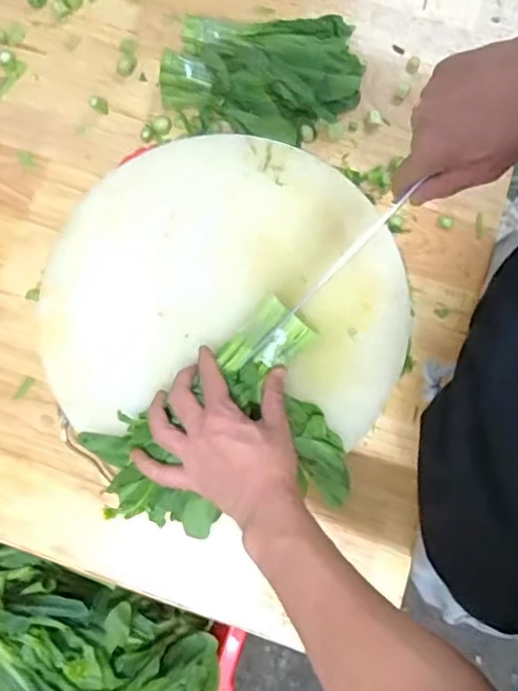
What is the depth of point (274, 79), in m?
0.629
